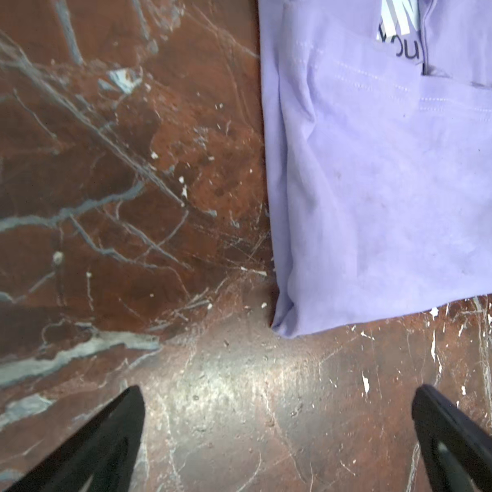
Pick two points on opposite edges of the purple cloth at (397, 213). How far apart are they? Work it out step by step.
Actual span ≈ 17.3 cm
Opposite edges: (389, 44), (402, 314)
Apparent span = √((402 - 389)² + (314 - 44)²) = 270 px
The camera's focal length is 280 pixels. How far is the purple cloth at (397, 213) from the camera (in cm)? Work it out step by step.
Distance from the camera = focal length × actual span / apparent span = 280 × 17.3 / 270 = 17.9 cm
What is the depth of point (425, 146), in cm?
20.5
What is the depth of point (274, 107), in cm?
15.5
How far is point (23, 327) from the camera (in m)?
0.112
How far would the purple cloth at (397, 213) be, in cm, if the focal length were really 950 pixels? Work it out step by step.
Distance from the camera = focal length × actual span / apparent span = 950 × 17.3 / 270 = 60.9 cm
